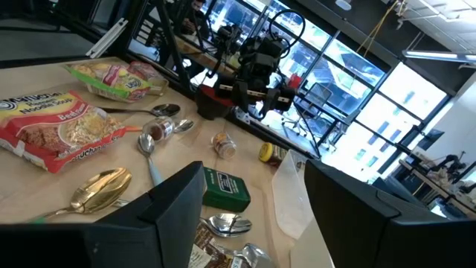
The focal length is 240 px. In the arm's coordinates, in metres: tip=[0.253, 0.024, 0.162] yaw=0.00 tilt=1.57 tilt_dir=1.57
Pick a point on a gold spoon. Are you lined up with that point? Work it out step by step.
Gold spoon: at (103, 188)
Spot straight below the gripper: below the picture
Offset right in the picture: about -0.095 m
Offset up in the picture: about 0.131 m
Picture right, in the arm's axes = (cos(yaw), sin(yaw)) = (cos(0.00), sin(0.00)) = (1.000, 0.000)
Picture up, in the arm's axes = (-sin(yaw), cos(yaw)) = (0.000, 1.000)
Move = offset right * picture right + offset up * picture up = -0.095 * (1.000, 0.000) + 0.131 * (0.000, 1.000) = (-0.095, 0.131) m
Target = tip + move = (0.253, 0.024) + (-0.095, 0.131) = (0.158, 0.155) m
Length of the move = sqrt((-0.095)^2 + 0.131^2) = 0.162 m
Lined up (within 0.02 m)? 0.162 >= 0.02, so no
